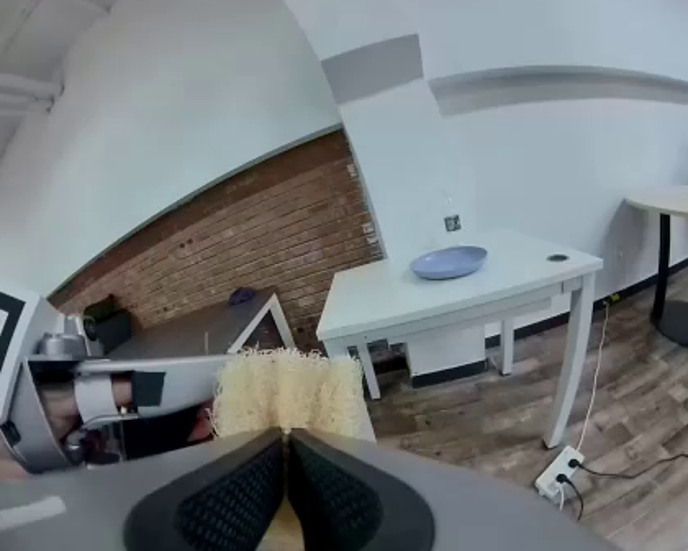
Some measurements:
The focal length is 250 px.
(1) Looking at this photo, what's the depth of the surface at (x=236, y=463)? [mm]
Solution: 61
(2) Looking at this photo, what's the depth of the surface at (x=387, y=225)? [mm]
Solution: 1154
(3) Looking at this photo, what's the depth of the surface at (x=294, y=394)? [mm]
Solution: 110
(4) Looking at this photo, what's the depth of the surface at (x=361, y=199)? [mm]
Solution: 1313
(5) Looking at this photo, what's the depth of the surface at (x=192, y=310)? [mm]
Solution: 1497
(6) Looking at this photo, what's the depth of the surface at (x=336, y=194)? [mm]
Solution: 1307
